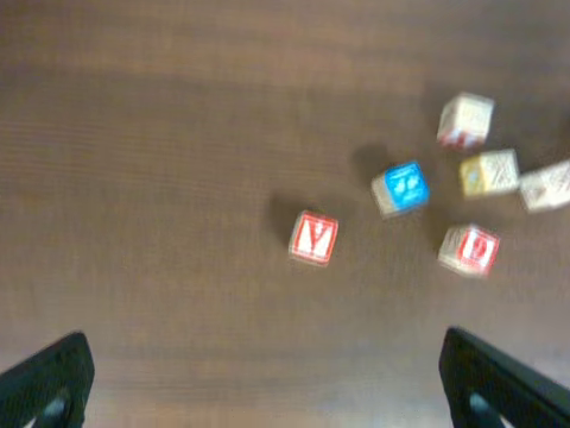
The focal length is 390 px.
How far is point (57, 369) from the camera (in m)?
0.08
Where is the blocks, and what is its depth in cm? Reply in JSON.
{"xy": [400, 188], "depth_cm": 31.0}
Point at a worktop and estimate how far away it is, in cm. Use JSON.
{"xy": [126, 142], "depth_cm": 33.1}
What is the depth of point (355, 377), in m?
0.32
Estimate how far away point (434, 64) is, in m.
0.36
